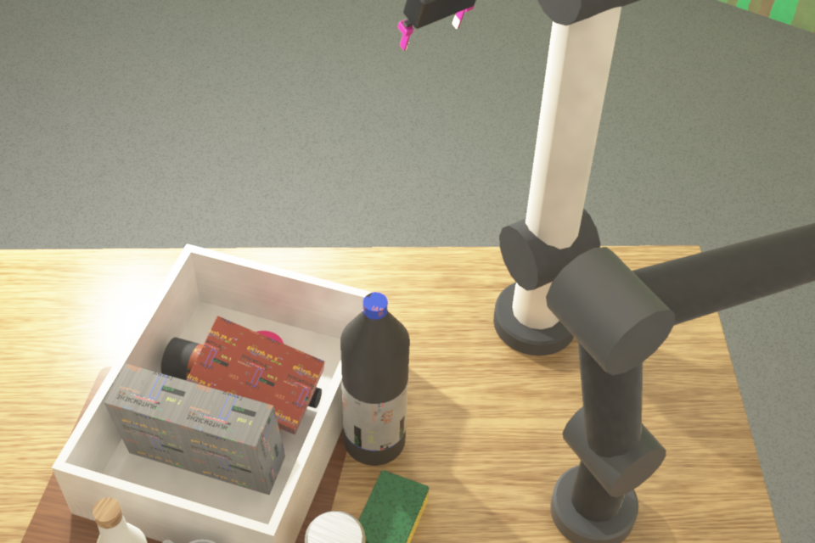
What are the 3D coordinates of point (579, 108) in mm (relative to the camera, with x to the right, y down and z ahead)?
(209, -198, 1328)

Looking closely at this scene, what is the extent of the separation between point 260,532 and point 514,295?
1.798 feet

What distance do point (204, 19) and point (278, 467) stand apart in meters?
2.00

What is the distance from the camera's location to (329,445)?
151.4 centimetres

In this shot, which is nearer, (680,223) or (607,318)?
(607,318)

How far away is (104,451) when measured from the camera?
1498 mm

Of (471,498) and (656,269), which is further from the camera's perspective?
(471,498)

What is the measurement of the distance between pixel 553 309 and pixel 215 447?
1.759 feet

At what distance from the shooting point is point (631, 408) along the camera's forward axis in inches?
47.86

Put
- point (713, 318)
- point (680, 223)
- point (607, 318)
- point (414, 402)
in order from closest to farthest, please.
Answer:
point (607, 318)
point (414, 402)
point (713, 318)
point (680, 223)

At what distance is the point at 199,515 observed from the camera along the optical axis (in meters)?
1.35

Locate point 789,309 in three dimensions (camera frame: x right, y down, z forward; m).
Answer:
(0.886, 0.087, 2.533)

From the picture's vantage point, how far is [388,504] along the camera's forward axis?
57.27 inches

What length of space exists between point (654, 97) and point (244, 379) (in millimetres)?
1885

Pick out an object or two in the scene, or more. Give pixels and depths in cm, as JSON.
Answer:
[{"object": "bottle", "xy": [374, 383], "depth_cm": 137.6}]

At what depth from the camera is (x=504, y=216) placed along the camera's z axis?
270.2 centimetres

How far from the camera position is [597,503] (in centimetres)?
141.2

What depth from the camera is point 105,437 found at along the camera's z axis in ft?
4.88
